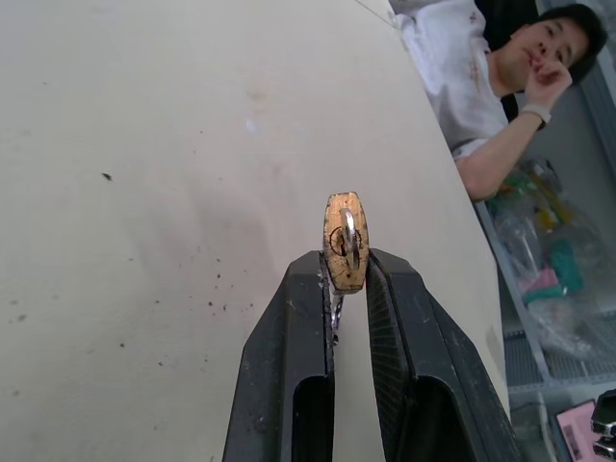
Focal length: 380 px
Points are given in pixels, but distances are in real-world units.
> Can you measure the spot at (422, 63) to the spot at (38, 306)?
About 91.9 centimetres, straight-line.
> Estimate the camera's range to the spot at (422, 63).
Roughly 84.3 centimetres.
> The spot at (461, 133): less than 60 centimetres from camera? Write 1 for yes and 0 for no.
0
